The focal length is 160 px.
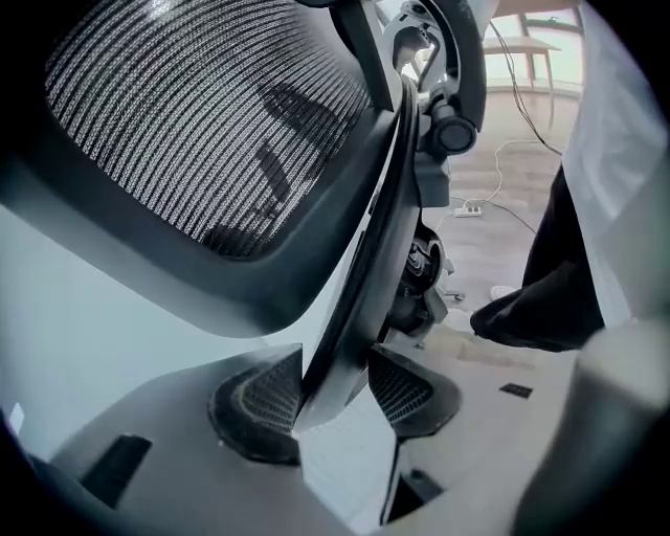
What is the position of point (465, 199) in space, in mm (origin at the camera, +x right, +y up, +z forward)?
(1104, 593, 1069)

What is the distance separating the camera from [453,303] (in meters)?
0.923

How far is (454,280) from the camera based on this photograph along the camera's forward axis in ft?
3.173

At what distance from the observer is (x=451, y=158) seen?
1268 mm

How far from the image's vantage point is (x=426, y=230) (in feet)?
1.120

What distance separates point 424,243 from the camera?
343 mm

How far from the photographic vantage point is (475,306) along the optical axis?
0.828 m

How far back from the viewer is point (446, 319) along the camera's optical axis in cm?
91.1

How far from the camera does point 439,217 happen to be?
118.8 cm

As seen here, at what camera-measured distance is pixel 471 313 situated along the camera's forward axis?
829 millimetres

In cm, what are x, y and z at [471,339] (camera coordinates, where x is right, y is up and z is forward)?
(86.5, -45.8, 77.8)
